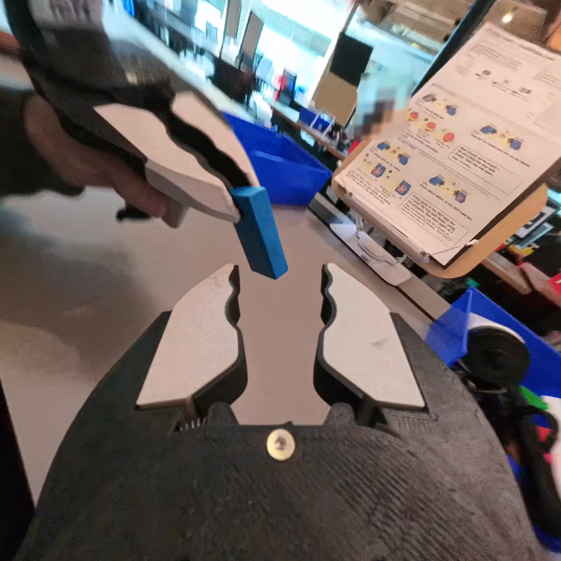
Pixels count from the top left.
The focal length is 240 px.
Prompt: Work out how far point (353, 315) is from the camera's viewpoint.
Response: ~9.0 centimeters

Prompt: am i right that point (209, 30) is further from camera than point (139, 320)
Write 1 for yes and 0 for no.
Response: 1

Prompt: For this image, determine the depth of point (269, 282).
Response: ~34.4 centimeters

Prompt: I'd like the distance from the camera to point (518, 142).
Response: ~43.0 centimeters

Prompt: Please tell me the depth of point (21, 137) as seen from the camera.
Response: ~16.5 centimeters

